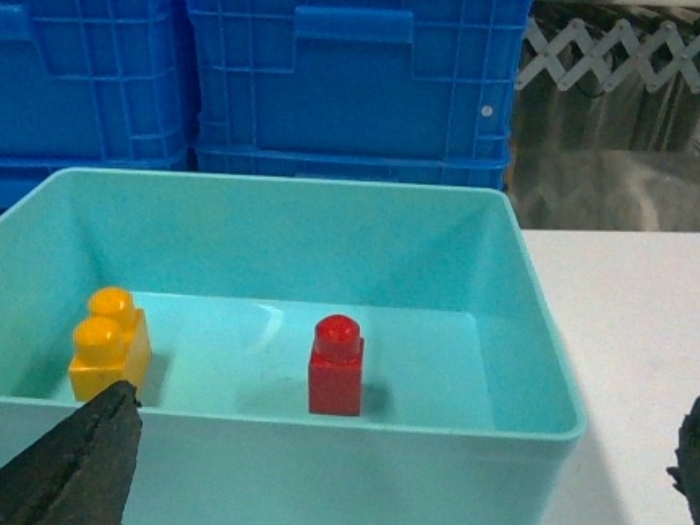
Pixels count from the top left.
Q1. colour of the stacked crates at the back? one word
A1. Blue

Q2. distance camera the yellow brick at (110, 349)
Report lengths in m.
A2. 0.36m

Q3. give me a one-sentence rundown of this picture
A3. Two toy bricks, one red and one yellow-orange, sit in an open teal bin with plastic crates behind it.

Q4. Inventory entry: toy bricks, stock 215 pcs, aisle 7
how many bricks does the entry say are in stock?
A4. The entry lists 215 pcs in stock.

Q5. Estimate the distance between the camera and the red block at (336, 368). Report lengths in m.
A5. 0.36m

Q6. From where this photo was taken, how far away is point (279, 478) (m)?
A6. 0.26m

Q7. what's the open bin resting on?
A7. It's sitting on a white, flat surface.

